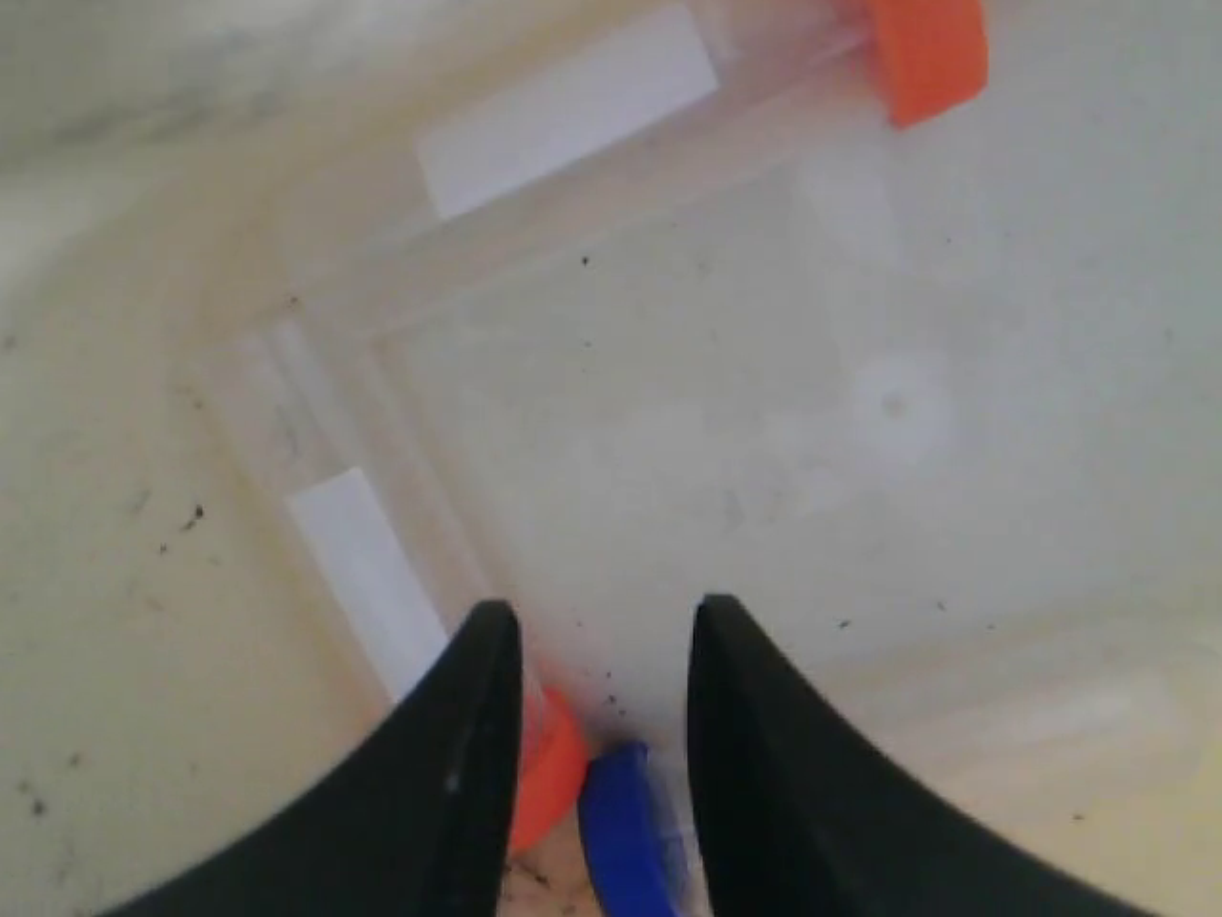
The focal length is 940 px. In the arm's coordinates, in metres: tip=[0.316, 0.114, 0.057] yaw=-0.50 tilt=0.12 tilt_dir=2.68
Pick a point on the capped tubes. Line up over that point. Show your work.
Capped tubes: at (363, 554)
Spot straight below the gripper: (636, 491)
Offset right in the picture ≈ -0.047 m
Offset up in the picture ≈ -0.008 m
Picture right, in the arm's axes = (cos(yaw), sin(yaw)) = (cos(-0.50), sin(-0.50)) = (0.878, -0.479)
Picture up, in the arm's axes = (-sin(yaw), cos(yaw)) = (0.479, 0.878)
Move = offset right * picture right + offset up * picture up = -0.047 * (0.878, -0.479) + (-0.008) * (0.479, 0.878) = (-0.045, 0.015) m
Goal = tip + move = (0.316, 0.114) + (-0.045, 0.015) = (0.271, 0.129) m
Length of the move = sqrt((-0.045)^2 + 0.015^2) = 0.047 m
Lined up before moving (within 0.02 m)? 0.047 >= 0.02, so no
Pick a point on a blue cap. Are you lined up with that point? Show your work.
Blue cap: at (621, 851)
Spot straight below the gripper: (636, 491)
Offset right in the picture ≈ 0.001 m
Offset up in the picture ≈ -0.059 m
Picture right, in the arm's axes = (cos(yaw), sin(yaw)) = (cos(-0.50), sin(-0.50)) = (0.878, -0.479)
Picture up, in the arm's axes = (-sin(yaw), cos(yaw)) = (0.479, 0.878)
Move = offset right * picture right + offset up * picture up = 0.001 * (0.878, -0.479) + (-0.059) * (0.479, 0.878) = (-0.027, -0.052) m
Goal = tip + move = (0.316, 0.114) + (-0.027, -0.052) = (0.289, 0.062) m
Length of the move = sqrt((-0.027)^2 + (-0.052)^2) = 0.059 m
Lined up (within 0.02 m)? 0.059 >= 0.02, so no
